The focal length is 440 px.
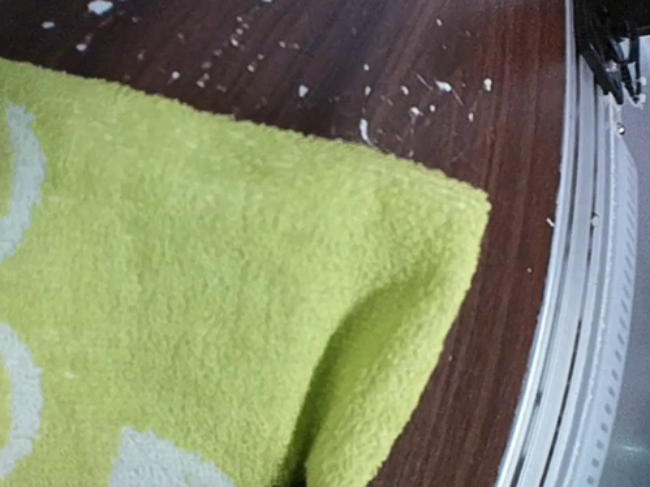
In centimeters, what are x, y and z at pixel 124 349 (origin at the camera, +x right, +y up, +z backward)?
(-3.4, -1.7, -6.7)

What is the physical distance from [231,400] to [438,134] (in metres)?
0.107

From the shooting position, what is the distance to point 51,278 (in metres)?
0.060

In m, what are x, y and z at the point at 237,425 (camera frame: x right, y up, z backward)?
(-0.016, -0.033, -0.075)

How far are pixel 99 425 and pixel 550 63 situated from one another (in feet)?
0.866

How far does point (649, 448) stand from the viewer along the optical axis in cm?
29.5

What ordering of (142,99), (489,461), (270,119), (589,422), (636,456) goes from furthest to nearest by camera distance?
(636,456) → (589,422) → (489,461) → (270,119) → (142,99)

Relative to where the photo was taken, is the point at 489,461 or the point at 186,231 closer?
the point at 186,231

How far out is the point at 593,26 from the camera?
26.5 centimetres

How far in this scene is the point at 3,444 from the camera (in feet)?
0.168

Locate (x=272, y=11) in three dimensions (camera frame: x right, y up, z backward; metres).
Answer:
(-0.014, 0.063, -0.107)

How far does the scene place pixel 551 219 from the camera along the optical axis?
0.186 meters

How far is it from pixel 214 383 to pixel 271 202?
0.111 ft

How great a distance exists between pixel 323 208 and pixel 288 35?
0.059 m

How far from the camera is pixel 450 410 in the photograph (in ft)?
0.424

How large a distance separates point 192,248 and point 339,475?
0.050 m

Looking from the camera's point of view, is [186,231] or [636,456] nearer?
[186,231]

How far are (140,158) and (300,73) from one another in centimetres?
5.7

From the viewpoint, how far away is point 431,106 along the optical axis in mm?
140

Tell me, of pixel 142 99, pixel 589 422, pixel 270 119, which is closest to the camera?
pixel 142 99

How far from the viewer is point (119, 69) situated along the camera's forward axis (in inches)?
3.20

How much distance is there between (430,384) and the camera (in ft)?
0.408

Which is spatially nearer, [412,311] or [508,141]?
[412,311]
